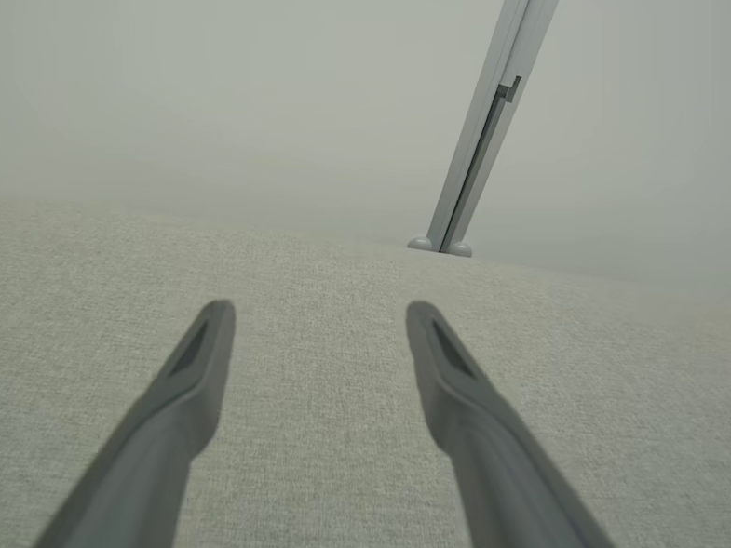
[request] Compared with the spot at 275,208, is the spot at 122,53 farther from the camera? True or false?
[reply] false
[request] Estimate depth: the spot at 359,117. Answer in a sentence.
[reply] As far as I can tell, the spot at 359,117 is 661 millimetres from the camera.
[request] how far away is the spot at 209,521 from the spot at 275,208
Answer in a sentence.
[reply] The actual distance between the spot at 275,208 and the spot at 209,521 is close to 588 millimetres.
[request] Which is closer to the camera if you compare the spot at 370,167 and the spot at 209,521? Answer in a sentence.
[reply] Between the spot at 370,167 and the spot at 209,521, the one that comes first in depth is the spot at 209,521.
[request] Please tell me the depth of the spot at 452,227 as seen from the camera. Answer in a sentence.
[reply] As far as I can tell, the spot at 452,227 is 779 millimetres from the camera.
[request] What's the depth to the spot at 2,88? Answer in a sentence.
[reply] In this image, the depth of the spot at 2,88 is roughly 613 millimetres.
